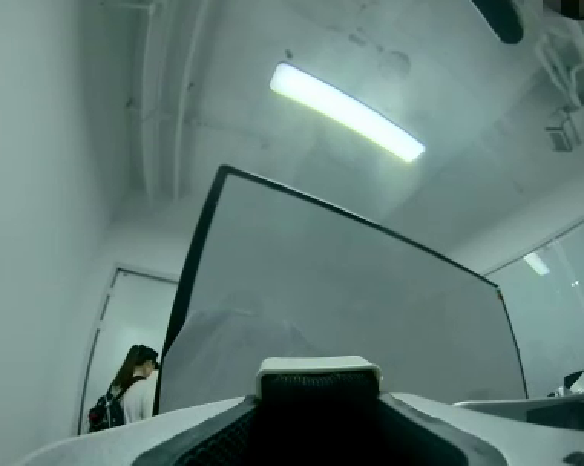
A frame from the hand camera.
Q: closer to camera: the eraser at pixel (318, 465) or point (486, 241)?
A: The eraser at pixel (318, 465) is closest.
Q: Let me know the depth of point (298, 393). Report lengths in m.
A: Somewhere near 0.074 m.
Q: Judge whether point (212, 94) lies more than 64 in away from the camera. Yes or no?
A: yes
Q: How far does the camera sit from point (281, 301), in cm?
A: 36.1 cm from the camera.
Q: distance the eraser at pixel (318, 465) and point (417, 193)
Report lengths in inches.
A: Around 129.2 in, point to point.
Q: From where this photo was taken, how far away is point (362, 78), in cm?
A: Roughly 194.3 cm from the viewpoint.
